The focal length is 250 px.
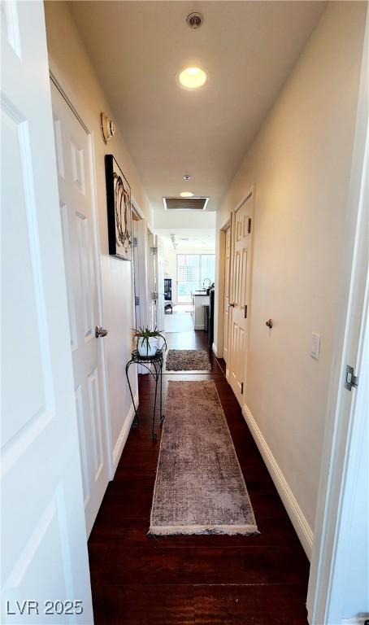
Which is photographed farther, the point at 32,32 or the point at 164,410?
the point at 164,410

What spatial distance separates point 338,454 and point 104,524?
1285 mm

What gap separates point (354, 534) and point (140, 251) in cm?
295

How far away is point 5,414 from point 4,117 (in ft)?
1.84

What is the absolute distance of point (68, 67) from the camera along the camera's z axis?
42.8 inches

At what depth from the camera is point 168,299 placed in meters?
9.88

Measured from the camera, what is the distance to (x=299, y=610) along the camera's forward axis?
1.03 metres

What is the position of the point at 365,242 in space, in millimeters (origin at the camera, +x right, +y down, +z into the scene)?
(514, -197, 720)

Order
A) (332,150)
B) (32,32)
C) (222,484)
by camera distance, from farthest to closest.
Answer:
(222,484) → (332,150) → (32,32)

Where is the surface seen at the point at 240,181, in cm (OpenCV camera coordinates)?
(57, -134, 259)

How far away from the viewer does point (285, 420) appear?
149 cm

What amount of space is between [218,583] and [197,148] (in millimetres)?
2876

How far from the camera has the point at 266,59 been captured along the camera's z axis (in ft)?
4.33

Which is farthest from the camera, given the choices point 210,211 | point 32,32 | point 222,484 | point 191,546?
point 210,211

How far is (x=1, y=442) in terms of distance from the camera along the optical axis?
1.53 ft

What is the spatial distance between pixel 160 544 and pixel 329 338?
1299mm

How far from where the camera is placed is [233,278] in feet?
9.90

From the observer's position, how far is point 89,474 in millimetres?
1313

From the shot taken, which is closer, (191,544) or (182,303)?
(191,544)

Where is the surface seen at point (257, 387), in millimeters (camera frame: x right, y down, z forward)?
(584, 604, 2035)

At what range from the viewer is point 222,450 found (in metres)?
1.95

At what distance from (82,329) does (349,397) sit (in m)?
1.11

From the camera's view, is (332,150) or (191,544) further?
(191,544)
